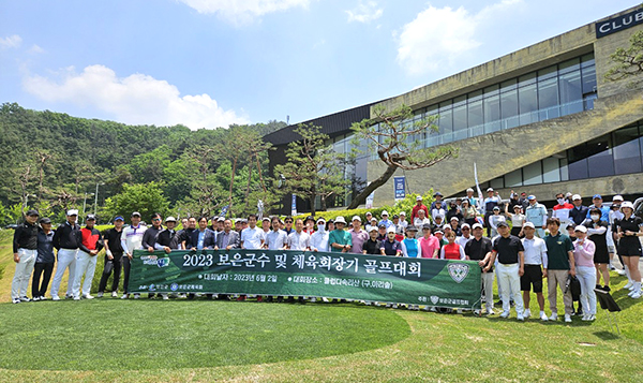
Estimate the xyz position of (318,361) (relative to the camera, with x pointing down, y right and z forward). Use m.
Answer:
(1.81, -0.03, 4.14)

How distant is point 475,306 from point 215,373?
5.09m

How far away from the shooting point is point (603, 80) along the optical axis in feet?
60.9

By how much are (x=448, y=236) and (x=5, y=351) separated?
6.98m

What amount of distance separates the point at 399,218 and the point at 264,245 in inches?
188

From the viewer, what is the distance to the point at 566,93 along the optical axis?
69.5 feet

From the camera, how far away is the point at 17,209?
42.7 meters

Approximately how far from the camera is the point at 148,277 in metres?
8.11

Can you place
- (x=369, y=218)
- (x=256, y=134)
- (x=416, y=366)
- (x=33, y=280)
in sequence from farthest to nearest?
(x=256, y=134), (x=369, y=218), (x=33, y=280), (x=416, y=366)

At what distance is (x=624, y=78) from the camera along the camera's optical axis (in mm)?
18500

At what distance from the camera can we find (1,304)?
295 inches

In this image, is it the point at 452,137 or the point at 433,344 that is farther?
the point at 452,137

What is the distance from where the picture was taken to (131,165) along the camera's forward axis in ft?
244

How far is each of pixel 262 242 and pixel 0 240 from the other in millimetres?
28644

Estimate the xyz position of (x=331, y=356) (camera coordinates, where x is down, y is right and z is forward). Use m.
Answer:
(1.82, 0.11, 4.29)

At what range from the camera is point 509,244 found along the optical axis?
677 cm

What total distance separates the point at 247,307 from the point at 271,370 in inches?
123

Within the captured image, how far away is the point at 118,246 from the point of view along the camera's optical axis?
326 inches

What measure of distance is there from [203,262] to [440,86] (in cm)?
2376

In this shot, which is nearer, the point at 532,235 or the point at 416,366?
the point at 416,366

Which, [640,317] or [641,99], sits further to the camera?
[641,99]

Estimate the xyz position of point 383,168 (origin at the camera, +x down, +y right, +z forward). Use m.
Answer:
(-1.69, 4.63, 29.19)

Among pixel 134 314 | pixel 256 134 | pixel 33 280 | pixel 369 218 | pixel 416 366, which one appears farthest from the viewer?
pixel 256 134
